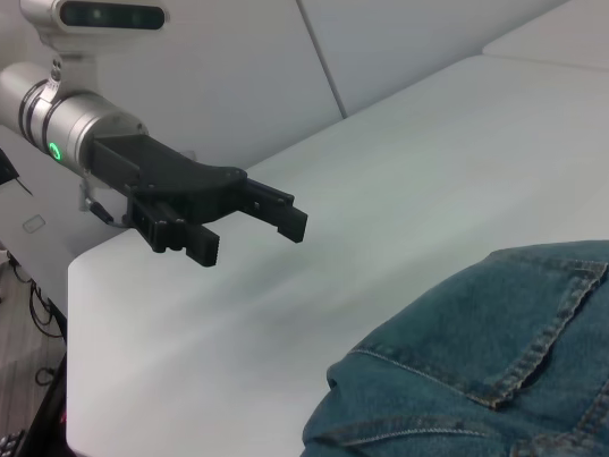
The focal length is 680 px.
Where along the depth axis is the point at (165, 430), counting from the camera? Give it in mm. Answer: 460 millimetres
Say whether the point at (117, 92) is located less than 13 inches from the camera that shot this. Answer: Nope
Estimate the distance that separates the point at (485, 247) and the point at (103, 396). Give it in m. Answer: 0.308 metres
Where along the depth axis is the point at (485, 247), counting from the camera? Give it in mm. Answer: 488 millimetres
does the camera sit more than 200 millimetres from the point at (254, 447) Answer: Yep
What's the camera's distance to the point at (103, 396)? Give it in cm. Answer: 53.2 centimetres
